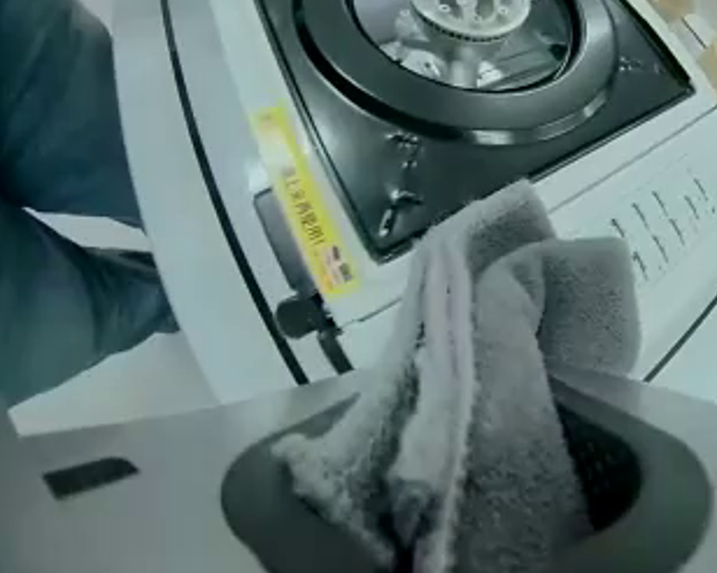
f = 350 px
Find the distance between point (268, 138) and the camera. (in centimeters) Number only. 14.0
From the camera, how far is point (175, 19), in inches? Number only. 9.4
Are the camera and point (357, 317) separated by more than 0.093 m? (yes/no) Yes
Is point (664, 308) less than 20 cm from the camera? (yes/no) Yes
